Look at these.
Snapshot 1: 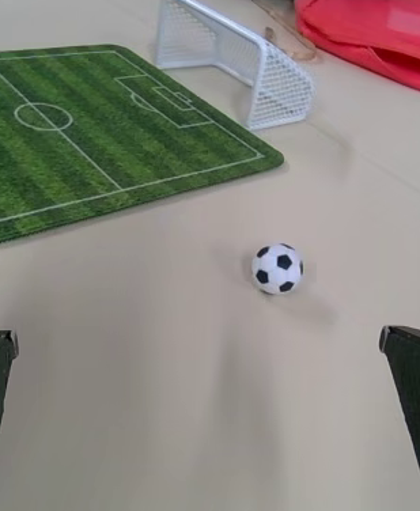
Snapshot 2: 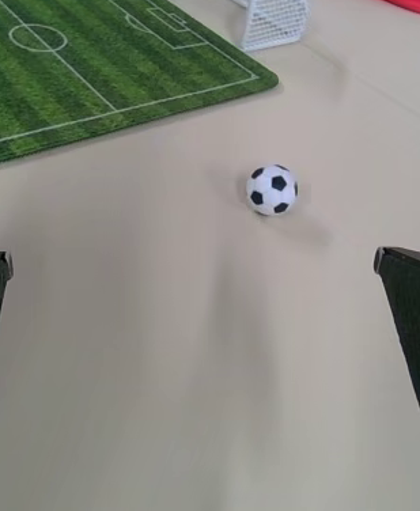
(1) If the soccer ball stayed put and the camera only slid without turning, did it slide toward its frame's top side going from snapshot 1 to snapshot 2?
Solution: no
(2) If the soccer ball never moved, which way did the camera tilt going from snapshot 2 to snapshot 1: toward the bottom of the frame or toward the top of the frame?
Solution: toward the top of the frame
